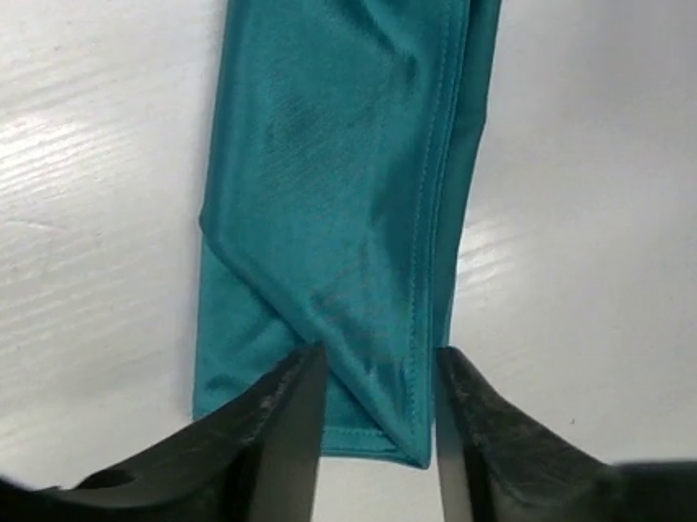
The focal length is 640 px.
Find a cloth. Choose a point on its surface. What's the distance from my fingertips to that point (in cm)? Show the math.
Where the fingertips would meet: pixel (377, 359), depth: about 14.9 cm
Cloth: pixel (363, 2), depth: about 20.2 cm
Ahead = object depth - fingertip depth = 20.2 - 14.9 = 5.3 cm
Right of the fingertips: about -0.7 cm
Down from the fingertips: about -10.7 cm
Straight-line distance = sqrt(ahead^2 + right^2 + down^2) = sqrt(5.3^2 + (-0.7)^2 + (-10.7)^2) = 12.0 cm
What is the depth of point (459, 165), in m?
0.228
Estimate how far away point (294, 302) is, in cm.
20.7
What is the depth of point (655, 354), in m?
0.283
